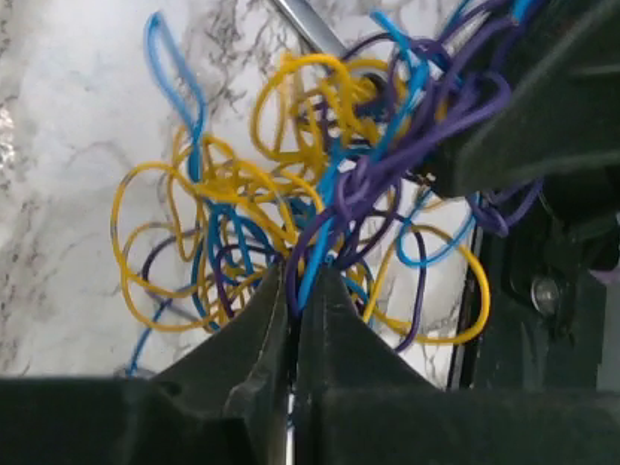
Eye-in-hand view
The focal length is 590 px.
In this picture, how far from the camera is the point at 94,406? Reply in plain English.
In camera coordinates, the point at 94,406 has a depth of 3.3 centimetres.
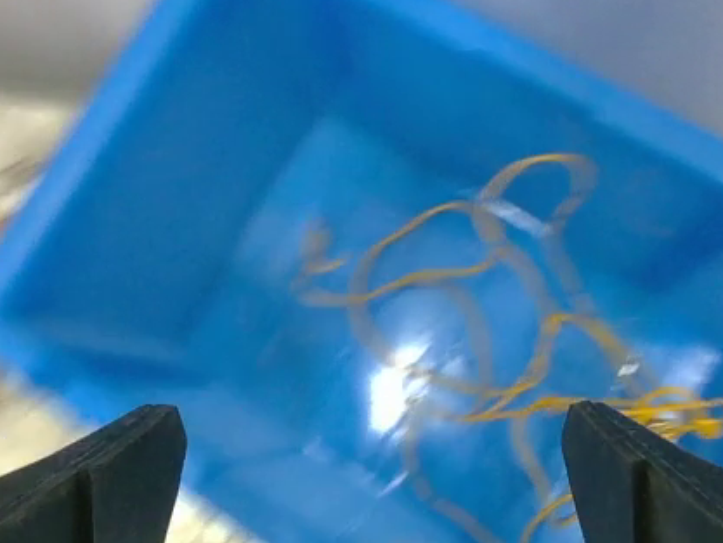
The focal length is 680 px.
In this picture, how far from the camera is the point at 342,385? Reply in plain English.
In camera coordinates, the point at 342,385 has a depth of 28.0 centimetres.
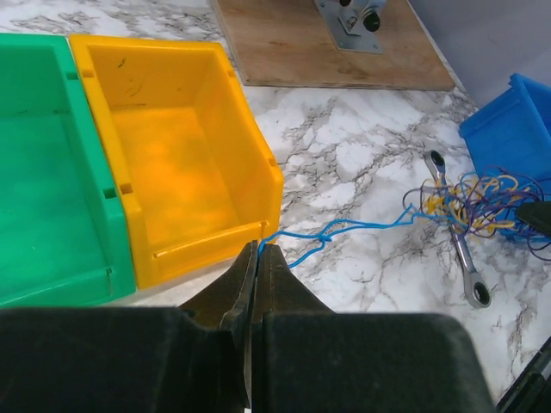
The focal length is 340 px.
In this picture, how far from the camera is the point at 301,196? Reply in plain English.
In camera coordinates, the point at 301,196 has a depth of 37.2 centimetres.
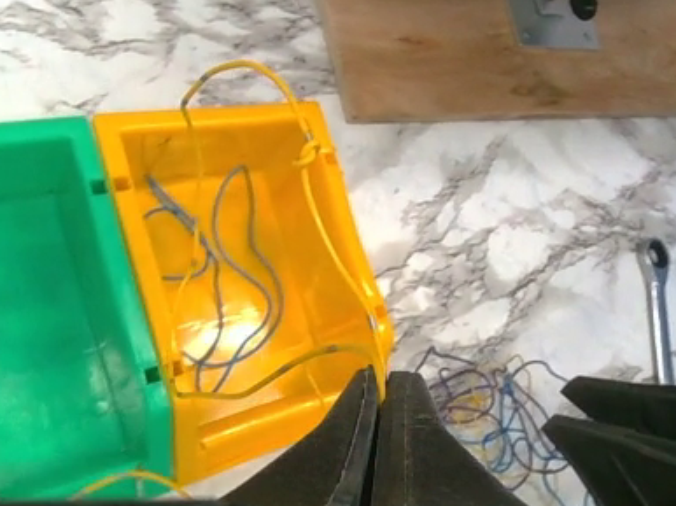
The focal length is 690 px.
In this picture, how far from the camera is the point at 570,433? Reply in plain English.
In camera coordinates, the point at 570,433 has a depth of 35.2 centimetres.
